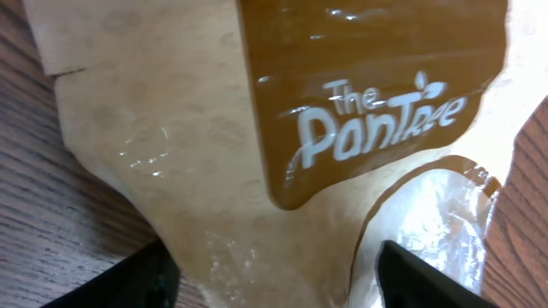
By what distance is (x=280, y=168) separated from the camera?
0.08m

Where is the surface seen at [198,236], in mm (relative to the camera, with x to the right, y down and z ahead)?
(-22, 23, 79)

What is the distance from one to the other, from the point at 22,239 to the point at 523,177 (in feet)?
0.69

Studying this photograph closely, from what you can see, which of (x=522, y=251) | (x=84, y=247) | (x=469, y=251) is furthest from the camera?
(x=522, y=251)

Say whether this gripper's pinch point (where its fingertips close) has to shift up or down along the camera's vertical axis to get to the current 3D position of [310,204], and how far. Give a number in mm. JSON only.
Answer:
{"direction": "up", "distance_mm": 17}

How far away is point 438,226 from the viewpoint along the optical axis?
11.8 centimetres

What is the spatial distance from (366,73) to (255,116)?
3.7cm

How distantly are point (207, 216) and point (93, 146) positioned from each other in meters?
0.03

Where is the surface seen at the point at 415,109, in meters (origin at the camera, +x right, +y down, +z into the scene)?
(0.049, -0.016, 0.097)

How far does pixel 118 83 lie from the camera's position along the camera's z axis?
0.07 m

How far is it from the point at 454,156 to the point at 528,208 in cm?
8.2

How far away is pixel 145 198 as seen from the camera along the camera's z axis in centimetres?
7.3

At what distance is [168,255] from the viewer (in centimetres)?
9.1

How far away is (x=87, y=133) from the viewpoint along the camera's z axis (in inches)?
2.66

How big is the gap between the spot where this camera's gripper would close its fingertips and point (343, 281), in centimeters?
2.7

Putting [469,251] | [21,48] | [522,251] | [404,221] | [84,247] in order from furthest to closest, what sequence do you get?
[522,251]
[469,251]
[404,221]
[84,247]
[21,48]

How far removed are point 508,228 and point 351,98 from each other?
141mm

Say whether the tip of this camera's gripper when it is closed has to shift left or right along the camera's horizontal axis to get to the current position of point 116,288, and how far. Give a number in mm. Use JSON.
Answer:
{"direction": "left", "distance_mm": 35}

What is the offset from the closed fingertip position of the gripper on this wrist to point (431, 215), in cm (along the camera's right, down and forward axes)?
(6.5, -0.9, 1.9)

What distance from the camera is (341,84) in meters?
0.08

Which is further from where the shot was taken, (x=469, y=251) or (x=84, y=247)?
(x=469, y=251)

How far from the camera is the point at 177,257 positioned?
0.259 ft

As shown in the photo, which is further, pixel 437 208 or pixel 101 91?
pixel 437 208

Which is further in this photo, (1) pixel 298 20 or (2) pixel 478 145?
(2) pixel 478 145

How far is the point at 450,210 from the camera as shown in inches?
4.70

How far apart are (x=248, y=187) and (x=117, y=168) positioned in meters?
0.04

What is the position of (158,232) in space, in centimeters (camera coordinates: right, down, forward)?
(-3.2, 2.2, 7.8)
